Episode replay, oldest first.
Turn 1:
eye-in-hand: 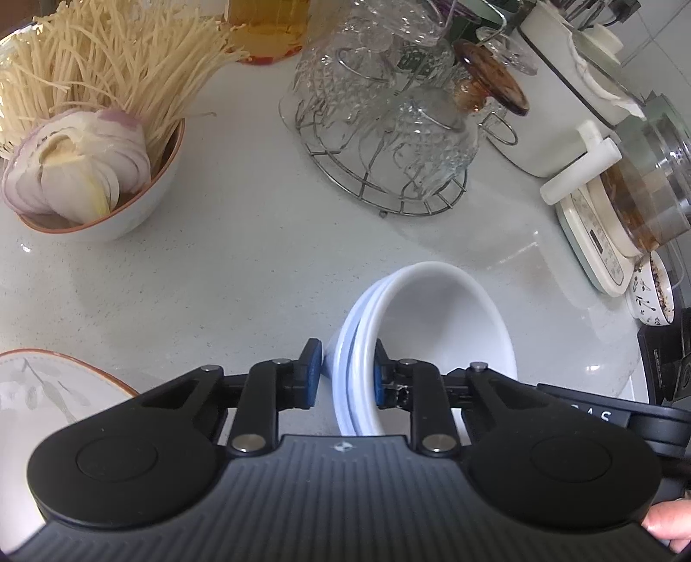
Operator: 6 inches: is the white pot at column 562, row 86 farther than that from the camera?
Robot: Yep.
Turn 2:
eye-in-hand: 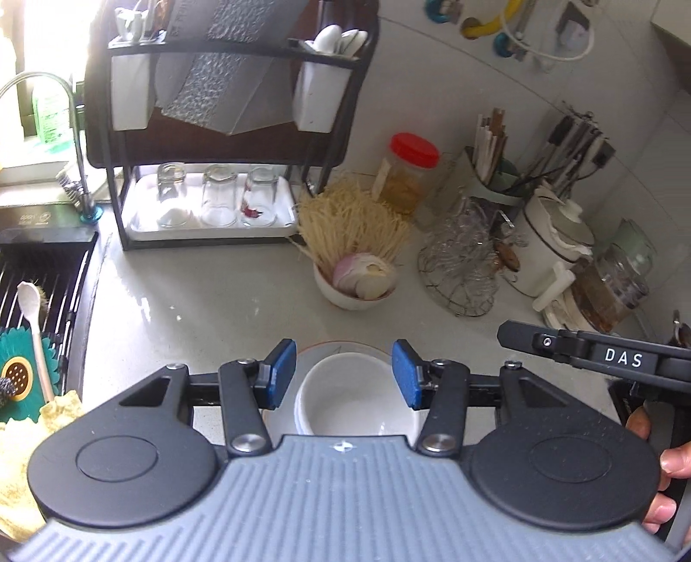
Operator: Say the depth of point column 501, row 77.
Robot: 19.8 inches.
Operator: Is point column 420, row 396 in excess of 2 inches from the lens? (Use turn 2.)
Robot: Yep.
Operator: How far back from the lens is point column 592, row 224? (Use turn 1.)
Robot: 12.4 inches.
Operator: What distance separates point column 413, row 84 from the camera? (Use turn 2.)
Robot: 19.5 inches.
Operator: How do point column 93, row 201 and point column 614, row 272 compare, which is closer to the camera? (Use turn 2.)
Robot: Point column 93, row 201.
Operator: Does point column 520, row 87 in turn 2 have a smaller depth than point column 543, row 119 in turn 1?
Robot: Nope.
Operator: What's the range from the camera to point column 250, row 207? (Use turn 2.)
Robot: 19.1 inches.
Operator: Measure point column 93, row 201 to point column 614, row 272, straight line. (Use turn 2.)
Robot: 38.4 inches.
